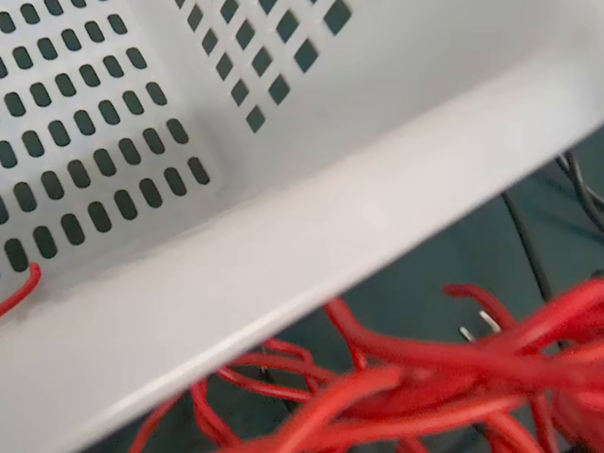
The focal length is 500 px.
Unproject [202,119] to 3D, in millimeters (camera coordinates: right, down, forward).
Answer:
(-37, -36, 180)

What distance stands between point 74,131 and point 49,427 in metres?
0.135

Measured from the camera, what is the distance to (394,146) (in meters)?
0.075

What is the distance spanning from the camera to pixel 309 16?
0.146m

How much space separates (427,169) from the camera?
0.249 ft

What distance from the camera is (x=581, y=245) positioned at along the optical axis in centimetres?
22.7

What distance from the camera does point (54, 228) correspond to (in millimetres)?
146

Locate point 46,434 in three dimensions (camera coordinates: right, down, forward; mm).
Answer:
(-25, 19, 45)

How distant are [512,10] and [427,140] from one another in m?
0.047

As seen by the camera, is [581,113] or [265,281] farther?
[581,113]

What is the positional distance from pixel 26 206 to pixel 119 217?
0.101ft

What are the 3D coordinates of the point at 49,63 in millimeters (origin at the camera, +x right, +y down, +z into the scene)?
(-90, -55, 164)

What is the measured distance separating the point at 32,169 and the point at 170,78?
6.1 centimetres

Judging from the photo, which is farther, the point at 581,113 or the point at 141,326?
the point at 581,113

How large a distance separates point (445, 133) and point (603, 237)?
0.178m

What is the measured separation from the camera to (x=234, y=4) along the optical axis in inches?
6.56

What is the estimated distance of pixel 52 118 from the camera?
0.158 m

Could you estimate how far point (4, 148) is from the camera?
150mm

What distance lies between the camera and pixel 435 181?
0.248 feet

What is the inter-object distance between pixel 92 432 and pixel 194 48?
0.507 feet
